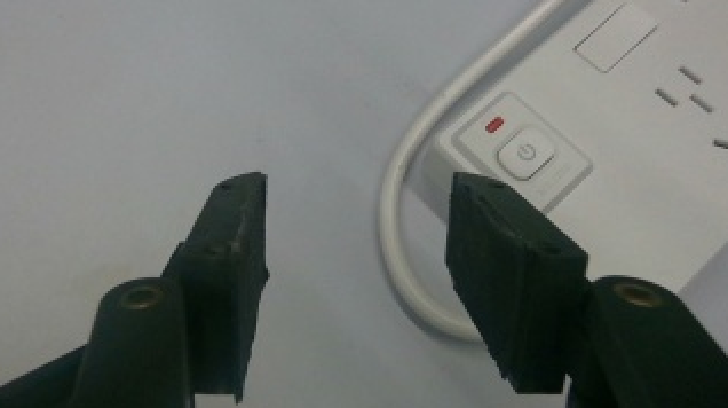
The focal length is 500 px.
Q: Roughly how far is the white power strip seen at (635,127) from the power button seen at (527,152) in the actual scene?
A: About 3.8 cm.
Q: What would you say the width of the power button is?
A: About 1.2 cm.
